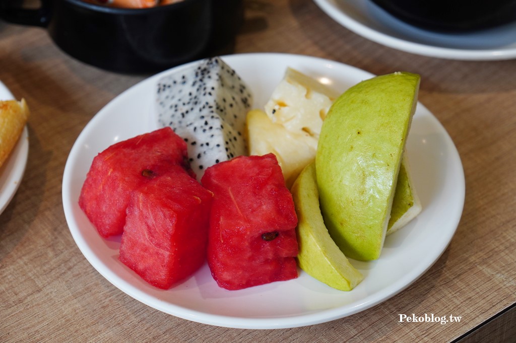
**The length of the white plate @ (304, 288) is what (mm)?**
198mm

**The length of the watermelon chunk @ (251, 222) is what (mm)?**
63mm

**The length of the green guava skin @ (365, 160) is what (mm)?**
90mm

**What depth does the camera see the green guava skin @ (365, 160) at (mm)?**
371mm

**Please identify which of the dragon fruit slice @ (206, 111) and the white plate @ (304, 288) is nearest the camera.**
the white plate

